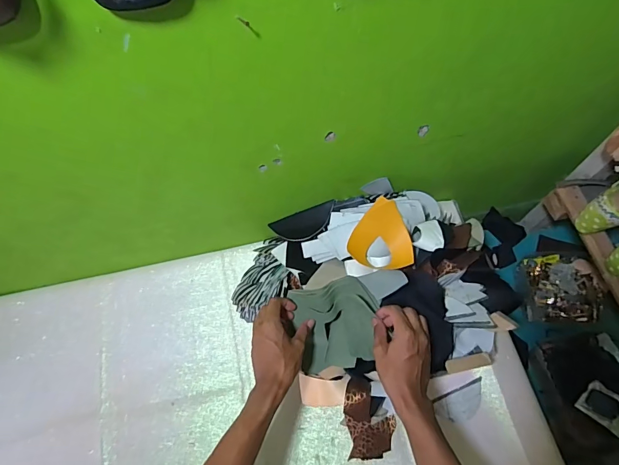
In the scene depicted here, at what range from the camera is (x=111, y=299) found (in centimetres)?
78.5

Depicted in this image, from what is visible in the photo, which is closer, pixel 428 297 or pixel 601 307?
pixel 428 297

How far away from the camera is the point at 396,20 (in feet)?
1.305

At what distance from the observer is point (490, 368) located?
2.304ft

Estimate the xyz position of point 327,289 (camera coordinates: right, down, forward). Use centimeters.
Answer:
(2.8, 8.9, 60.0)

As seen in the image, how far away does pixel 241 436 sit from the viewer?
0.450 meters

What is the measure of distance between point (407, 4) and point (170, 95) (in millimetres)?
274

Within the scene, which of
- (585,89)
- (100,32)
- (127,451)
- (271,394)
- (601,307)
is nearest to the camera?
(100,32)

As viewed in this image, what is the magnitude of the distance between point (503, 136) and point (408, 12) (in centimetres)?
36.1

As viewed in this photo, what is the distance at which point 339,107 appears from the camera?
19.60 inches

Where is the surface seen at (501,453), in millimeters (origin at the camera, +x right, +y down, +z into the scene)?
(329, 378, 651)

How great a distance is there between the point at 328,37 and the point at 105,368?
0.701 metres

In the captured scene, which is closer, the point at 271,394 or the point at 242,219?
the point at 271,394

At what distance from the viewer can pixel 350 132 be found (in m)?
0.553

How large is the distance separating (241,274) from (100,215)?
0.937 ft

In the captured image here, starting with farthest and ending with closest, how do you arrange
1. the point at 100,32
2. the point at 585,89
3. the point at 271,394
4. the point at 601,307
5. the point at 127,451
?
1. the point at 601,307
2. the point at 127,451
3. the point at 585,89
4. the point at 271,394
5. the point at 100,32

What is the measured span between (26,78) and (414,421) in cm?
57.9

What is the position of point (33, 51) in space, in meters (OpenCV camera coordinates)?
(-0.253, -0.166, 0.349)

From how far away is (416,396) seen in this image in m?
0.491

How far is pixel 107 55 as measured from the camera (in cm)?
36.6

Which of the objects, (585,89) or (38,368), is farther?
(38,368)

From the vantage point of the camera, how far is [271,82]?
0.437m

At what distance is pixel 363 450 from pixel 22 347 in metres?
0.671
